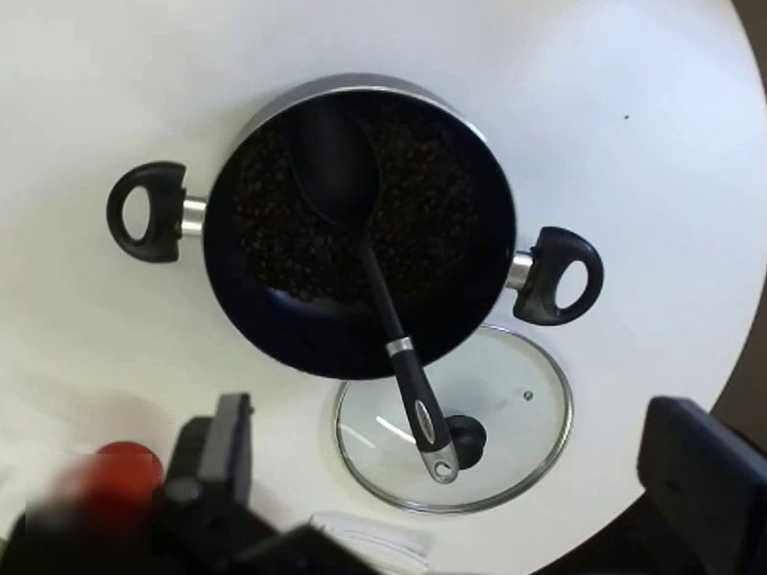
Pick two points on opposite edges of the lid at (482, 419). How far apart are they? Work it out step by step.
Real size ~ 24.8 cm
Opposite edges: (349, 473), (569, 385)
Size in the image = sqrt((569 - 349)**2 + (473 - 385)**2) = 237 px
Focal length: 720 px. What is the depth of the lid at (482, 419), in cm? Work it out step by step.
Depth = focal length * real size / size in the image = 720 * 24.8 / 237 = 75.3 cm
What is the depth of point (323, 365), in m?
0.643
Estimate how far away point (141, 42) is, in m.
0.584
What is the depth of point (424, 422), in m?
0.590
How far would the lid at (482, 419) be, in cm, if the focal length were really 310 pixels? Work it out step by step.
Depth = focal length * real size / size in the image = 310 * 24.8 / 237 = 32.4 cm
